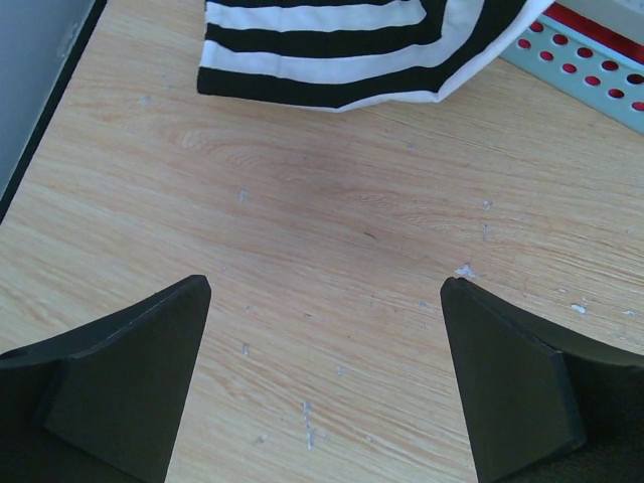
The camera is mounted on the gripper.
[INFO] point 557,117 ↔ point 568,288 distance (m): 0.106
[INFO] d(point 119,85, point 438,124) (m): 0.213
[INFO] nearest pick (point 119,85, point 568,288): point 568,288
[INFO] camera depth of point 438,124 (m): 0.247
[INFO] camera range to point 502,399 (m): 0.097
[INFO] depth reading for point 128,53 (m): 0.267
[INFO] point 516,463 camera range (m): 0.090
[INFO] depth of point 557,117 (m): 0.244
